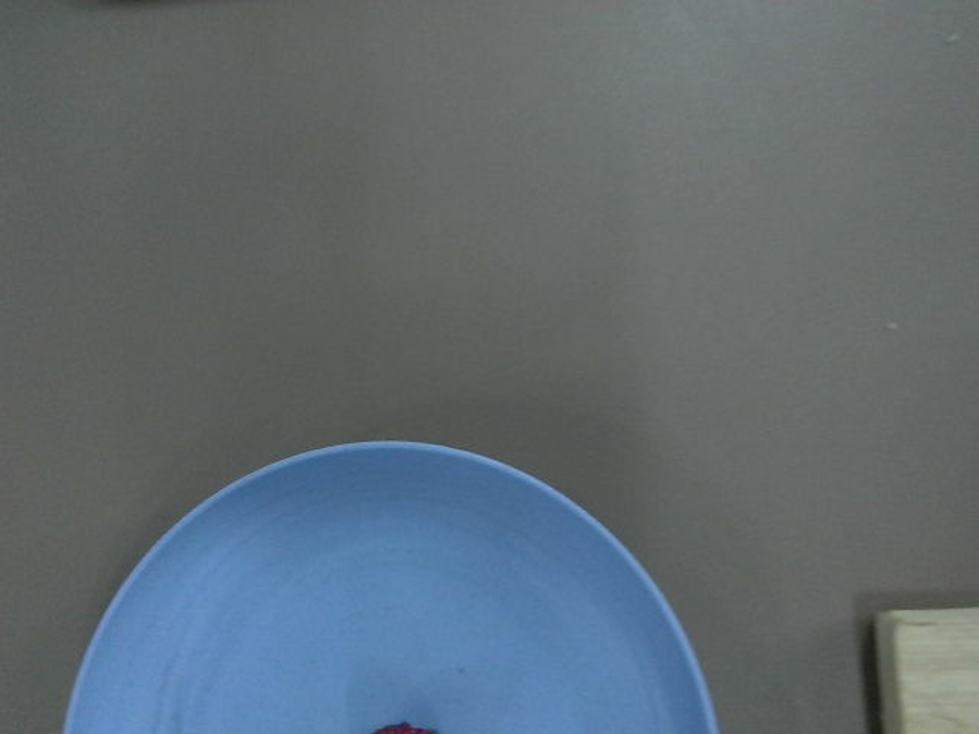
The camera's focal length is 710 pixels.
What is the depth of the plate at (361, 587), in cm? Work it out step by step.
Real size ≈ 18.3 cm
Opposite edges: (121, 587), (655, 587)
Size in pixels = 655 - 121 = 534 px
Distance = focal length · real size / size in pixels = 710 · 18.3 / 534 = 24.3 cm
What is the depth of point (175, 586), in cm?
25.7
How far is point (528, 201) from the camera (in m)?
0.286
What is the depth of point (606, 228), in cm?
28.2
